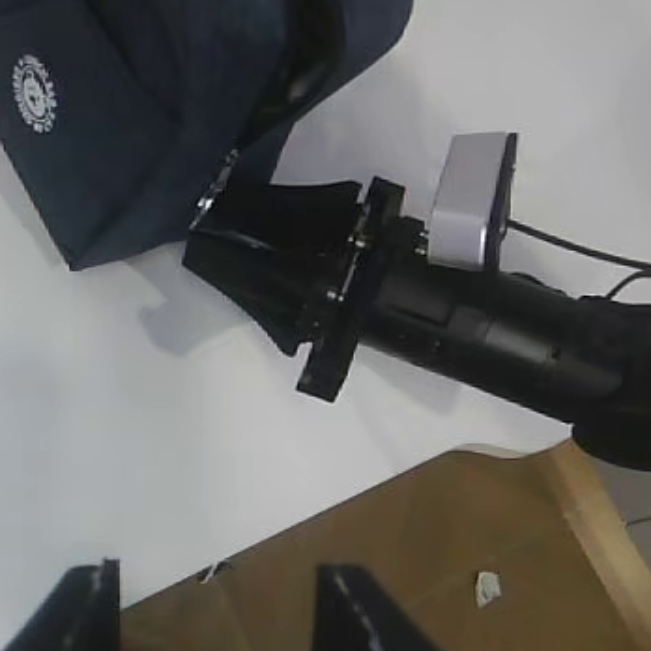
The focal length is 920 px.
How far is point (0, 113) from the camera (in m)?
0.458
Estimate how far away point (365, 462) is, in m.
0.521
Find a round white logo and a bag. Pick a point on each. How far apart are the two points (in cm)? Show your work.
Round white logo: pixel (34, 88), depth: about 41.6 cm
Bag: pixel (120, 83), depth: about 37.6 cm
Difference in the image plane: about 4.4 cm
Depth difference = 41.6 - 37.6 = 4.0 cm
Total distance = sqrt(difference in the image plane^2 + depth difference^2) = sqrt(4.4^2 + 4.0^2) = 5.9 cm
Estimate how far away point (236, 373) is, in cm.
50.8
